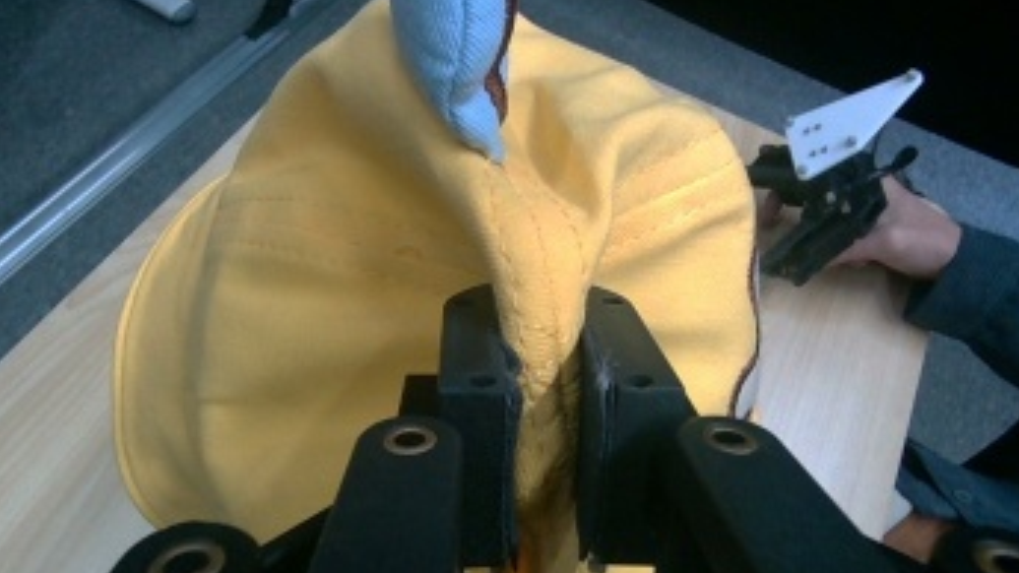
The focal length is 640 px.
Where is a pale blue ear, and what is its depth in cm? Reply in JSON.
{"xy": [453, 1], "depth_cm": 8.6}
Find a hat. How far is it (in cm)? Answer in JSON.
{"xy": [364, 217], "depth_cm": 13.2}
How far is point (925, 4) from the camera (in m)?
1.212
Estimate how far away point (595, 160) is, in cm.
11.5
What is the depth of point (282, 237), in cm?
13.8
